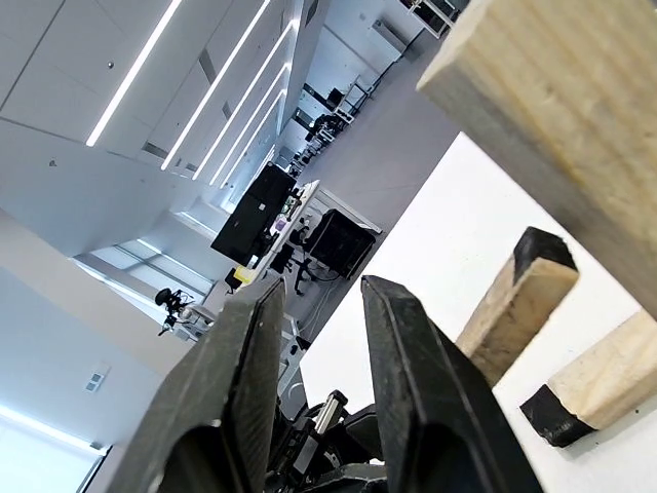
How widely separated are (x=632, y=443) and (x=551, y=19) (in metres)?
0.243

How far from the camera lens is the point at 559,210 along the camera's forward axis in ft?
0.241

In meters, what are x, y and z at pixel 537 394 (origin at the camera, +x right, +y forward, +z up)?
(0.150, 0.222, -0.093)

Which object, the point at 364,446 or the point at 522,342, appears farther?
the point at 364,446

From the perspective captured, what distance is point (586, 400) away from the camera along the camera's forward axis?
0.193 metres

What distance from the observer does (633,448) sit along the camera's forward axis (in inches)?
7.09

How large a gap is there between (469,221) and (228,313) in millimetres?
443

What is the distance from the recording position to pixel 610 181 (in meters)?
0.062

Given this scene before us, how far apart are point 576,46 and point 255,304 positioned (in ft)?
0.271

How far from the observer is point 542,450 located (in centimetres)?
21.9

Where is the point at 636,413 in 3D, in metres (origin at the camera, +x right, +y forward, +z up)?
(0.191, 0.188, -0.091)

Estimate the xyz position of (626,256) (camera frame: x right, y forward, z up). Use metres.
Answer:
(0.066, 0.068, 0.002)

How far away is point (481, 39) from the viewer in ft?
0.199

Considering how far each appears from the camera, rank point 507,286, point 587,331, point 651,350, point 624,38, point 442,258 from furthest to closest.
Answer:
1. point 442,258
2. point 587,331
3. point 651,350
4. point 507,286
5. point 624,38

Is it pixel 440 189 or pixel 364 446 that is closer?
pixel 364 446

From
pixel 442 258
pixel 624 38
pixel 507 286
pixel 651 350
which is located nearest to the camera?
pixel 624 38

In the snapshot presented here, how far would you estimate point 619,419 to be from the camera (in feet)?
0.631

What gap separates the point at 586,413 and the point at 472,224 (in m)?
0.287

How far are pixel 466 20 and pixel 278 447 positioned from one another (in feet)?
0.788

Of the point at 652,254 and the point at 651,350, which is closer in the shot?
the point at 652,254

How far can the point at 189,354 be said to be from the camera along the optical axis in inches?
2.47

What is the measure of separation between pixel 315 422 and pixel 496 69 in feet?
0.772

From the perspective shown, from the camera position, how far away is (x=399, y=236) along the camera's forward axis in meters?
0.614
